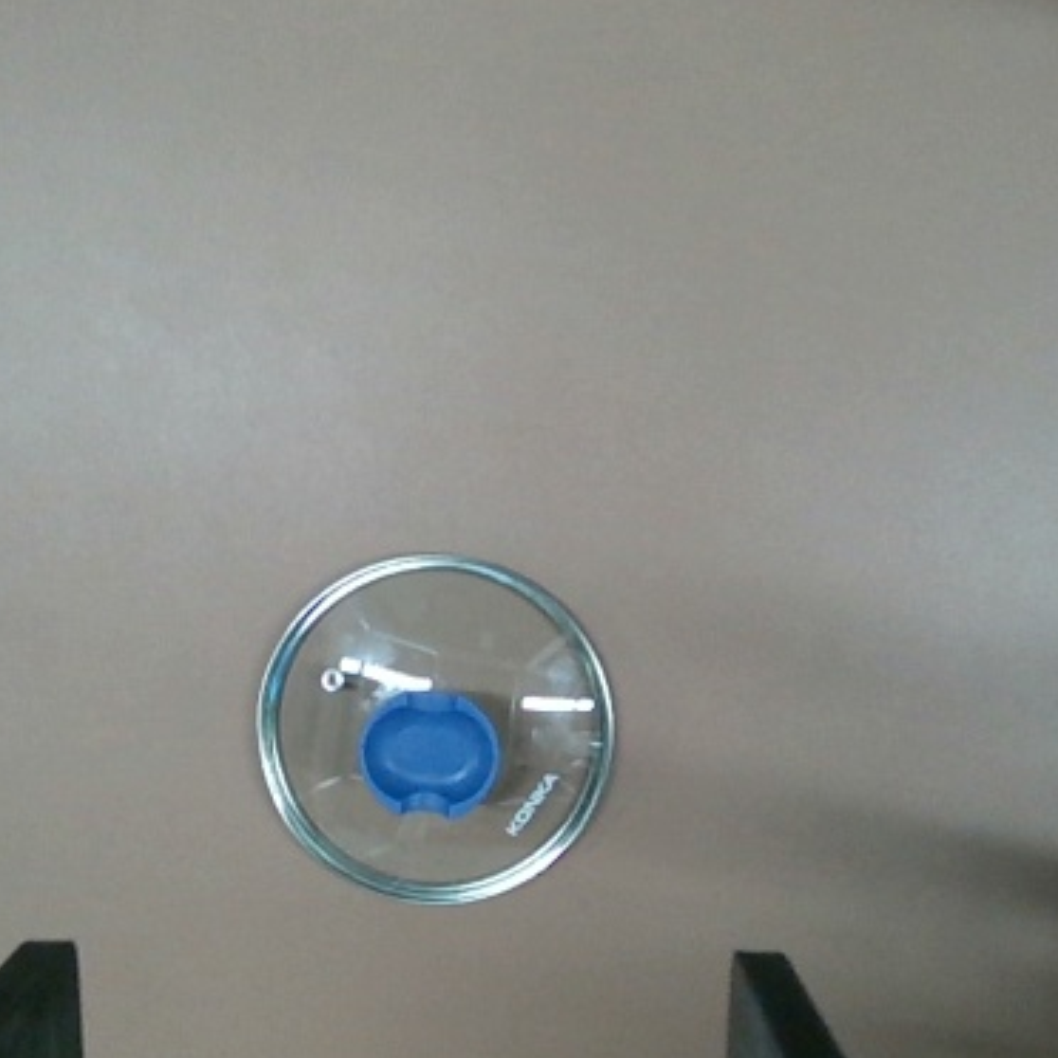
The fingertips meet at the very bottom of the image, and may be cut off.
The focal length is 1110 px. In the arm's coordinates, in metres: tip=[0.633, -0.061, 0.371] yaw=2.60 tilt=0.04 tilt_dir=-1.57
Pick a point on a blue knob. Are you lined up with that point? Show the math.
Blue knob: pixel (430, 740)
Where the gripper would land: (469, 699)
Error right in the picture ≈ -0.018 m
Error up in the picture ≈ -0.019 m
Picture right, in the arm's axes = (cos(yaw), sin(yaw)) = (cos(2.60), sin(2.60)) = (-0.857, 0.516)
Picture up, in the arm's axes = (-sin(yaw), cos(yaw)) = (-0.516, -0.857)
Move = error right · picture right + error up · picture up = -0.018 · (-0.857, 0.516) + (-0.019) · (-0.516, -0.857) = (0.025, 0.007) m
New position = tip + move = (0.633, -0.061) + (0.025, 0.007) = (0.658, -0.054) m
Distance to move = √(0.025² + 0.007²) = 0.026 m
Lined up (within 0.02 m)? 0.026 ≥ 0.02, so no
